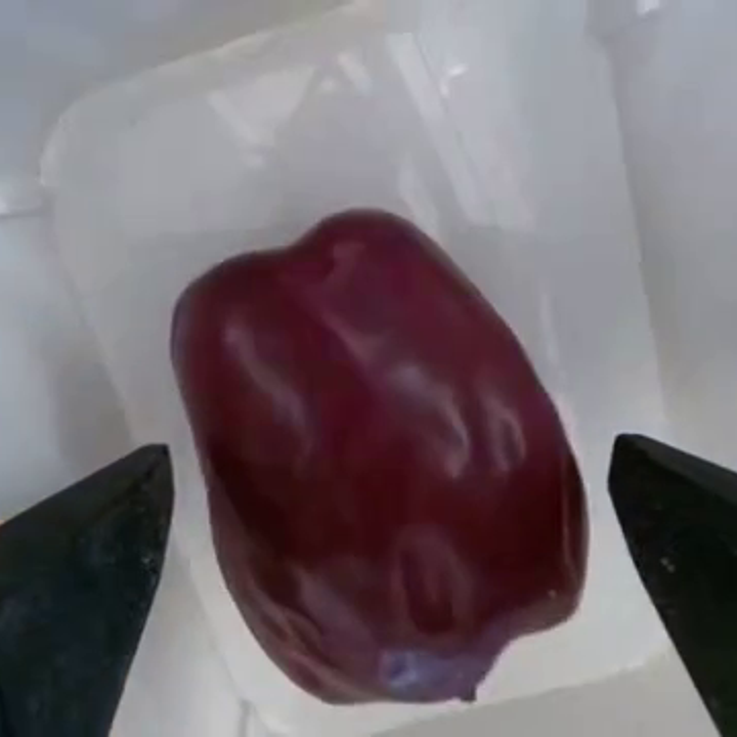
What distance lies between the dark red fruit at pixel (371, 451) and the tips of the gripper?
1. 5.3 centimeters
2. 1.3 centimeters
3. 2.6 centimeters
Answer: 2.
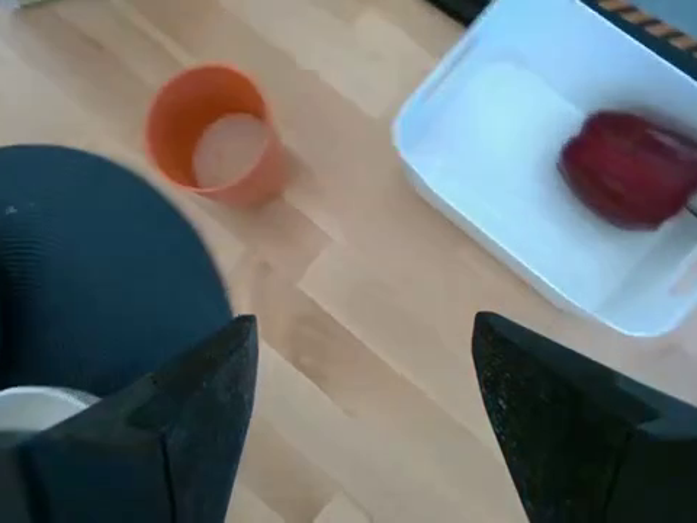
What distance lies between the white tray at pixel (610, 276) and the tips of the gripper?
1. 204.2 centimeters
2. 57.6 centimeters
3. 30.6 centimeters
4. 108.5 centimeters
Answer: 3.
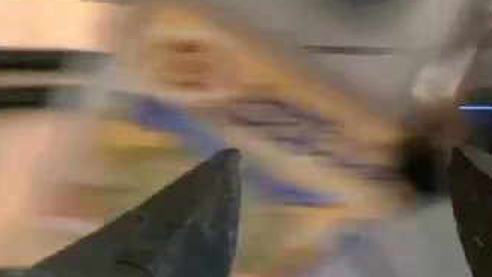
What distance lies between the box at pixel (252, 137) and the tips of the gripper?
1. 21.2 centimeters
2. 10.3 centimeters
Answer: 1.
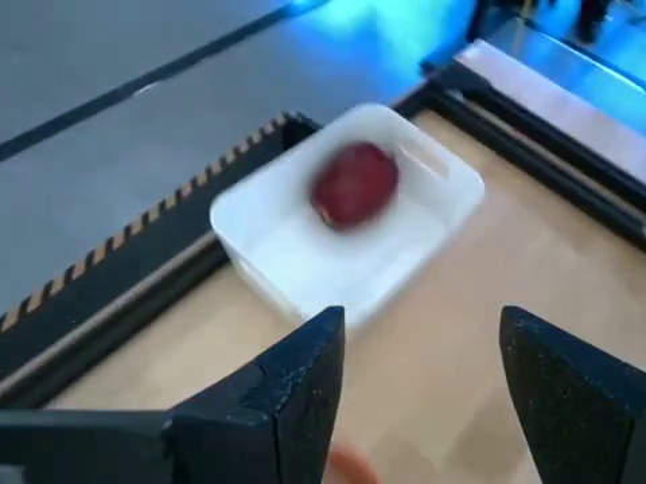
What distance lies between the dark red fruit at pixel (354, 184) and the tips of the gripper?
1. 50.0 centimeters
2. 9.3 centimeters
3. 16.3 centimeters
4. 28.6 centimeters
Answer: 4.
